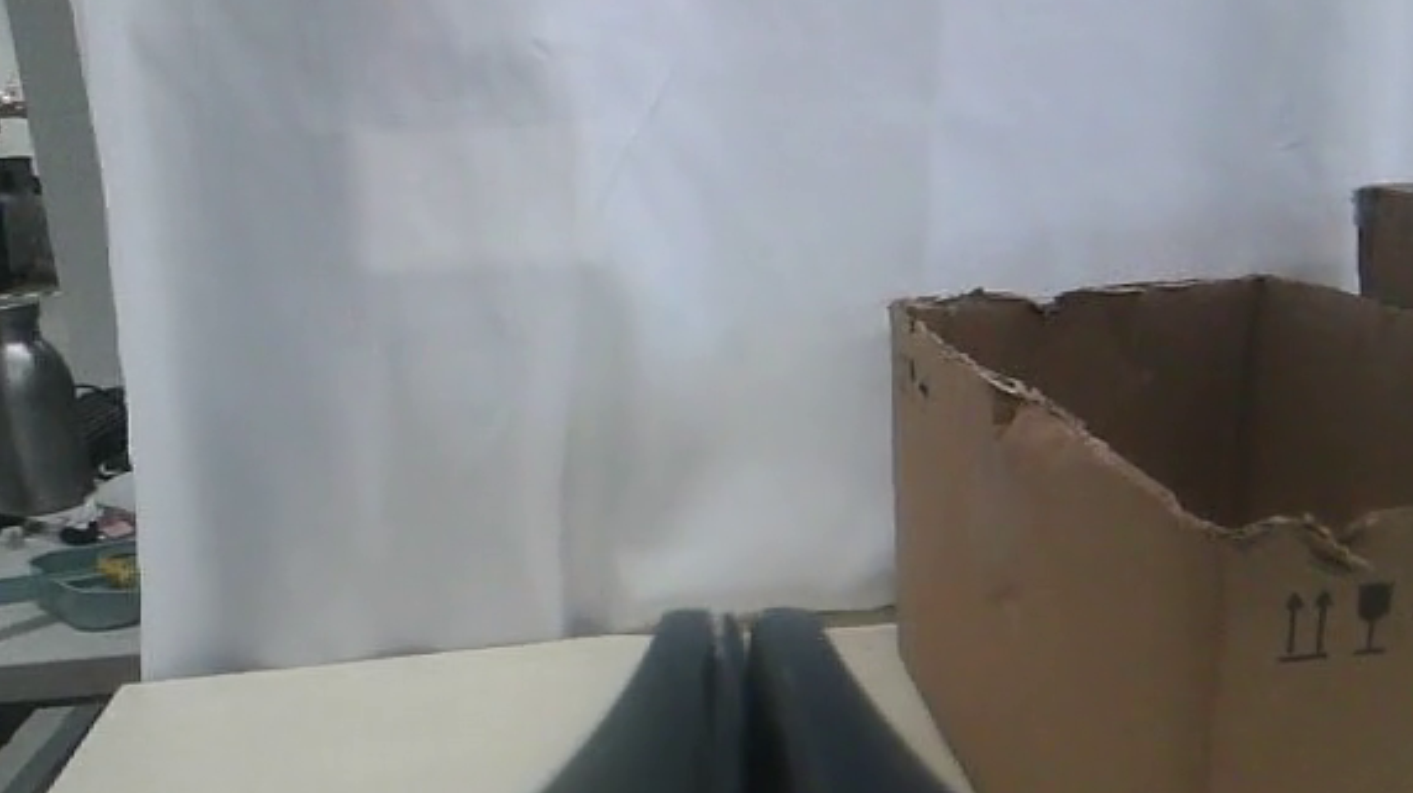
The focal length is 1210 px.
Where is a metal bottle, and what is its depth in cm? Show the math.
Pixel: (20, 379)
Opposite edges: (2, 297), (44, 515)
Size in pixels = sqrt((44 - 2)**2 + (515 - 297)**2) = 222 px
Physical size ~ 18.3 cm
Depth = focal length * physical size / size in pixels = 1210 * 18.3 / 222 = 99.7 cm
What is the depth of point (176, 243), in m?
0.632
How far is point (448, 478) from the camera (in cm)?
68.7
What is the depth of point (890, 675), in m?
0.669
